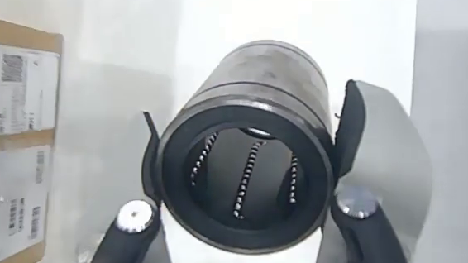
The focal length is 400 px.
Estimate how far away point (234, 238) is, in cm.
10.9
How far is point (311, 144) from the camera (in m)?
0.099
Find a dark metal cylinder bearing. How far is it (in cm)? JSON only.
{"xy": [244, 159], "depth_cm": 12.1}
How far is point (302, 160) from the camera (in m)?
0.100
